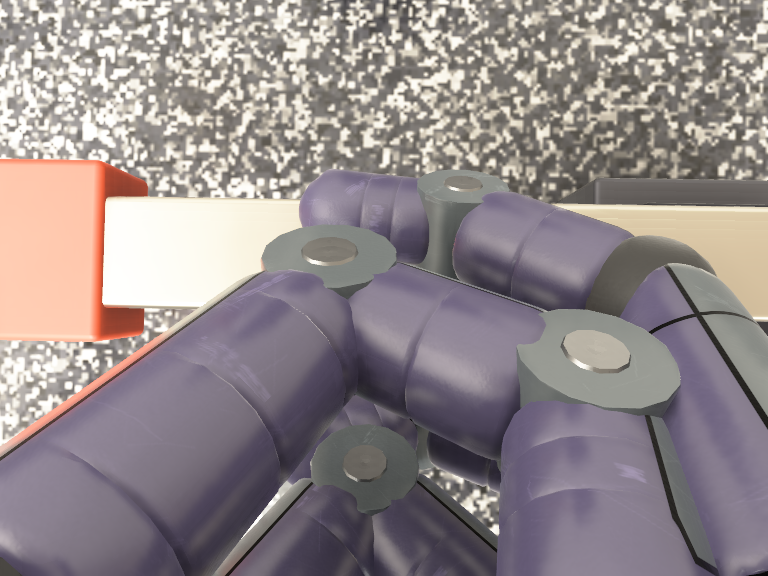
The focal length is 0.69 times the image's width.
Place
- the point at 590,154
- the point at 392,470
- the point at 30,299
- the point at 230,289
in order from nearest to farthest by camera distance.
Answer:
1. the point at 230,289
2. the point at 392,470
3. the point at 30,299
4. the point at 590,154

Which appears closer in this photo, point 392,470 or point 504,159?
point 392,470

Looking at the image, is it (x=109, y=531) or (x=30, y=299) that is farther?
(x=30, y=299)

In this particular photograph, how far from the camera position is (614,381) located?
0.061m

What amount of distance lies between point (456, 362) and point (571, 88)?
0.193 metres

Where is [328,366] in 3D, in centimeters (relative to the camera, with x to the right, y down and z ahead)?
(-0.7, 1.0, 6.9)

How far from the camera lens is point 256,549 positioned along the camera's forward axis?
8.9 centimetres

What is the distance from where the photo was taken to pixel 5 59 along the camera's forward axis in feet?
0.748

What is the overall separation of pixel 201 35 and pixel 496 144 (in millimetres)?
132

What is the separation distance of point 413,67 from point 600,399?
0.643 ft

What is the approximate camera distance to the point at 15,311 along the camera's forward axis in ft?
0.431

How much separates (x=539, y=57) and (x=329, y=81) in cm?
8.8

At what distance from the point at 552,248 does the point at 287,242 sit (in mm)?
45

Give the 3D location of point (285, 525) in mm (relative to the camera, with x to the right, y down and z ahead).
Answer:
(-17, 41, 92)

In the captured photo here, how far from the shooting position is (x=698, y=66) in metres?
0.221

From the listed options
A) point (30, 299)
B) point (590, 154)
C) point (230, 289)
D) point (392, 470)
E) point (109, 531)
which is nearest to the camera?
point (109, 531)

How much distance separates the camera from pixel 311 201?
115 mm

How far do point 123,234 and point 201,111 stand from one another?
11.1 cm

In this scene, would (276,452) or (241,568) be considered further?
(241,568)

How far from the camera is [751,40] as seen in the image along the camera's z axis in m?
0.221

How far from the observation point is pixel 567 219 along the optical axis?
96mm

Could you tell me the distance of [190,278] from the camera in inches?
5.22

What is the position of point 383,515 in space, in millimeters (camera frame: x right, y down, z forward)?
(0, 40, 96)
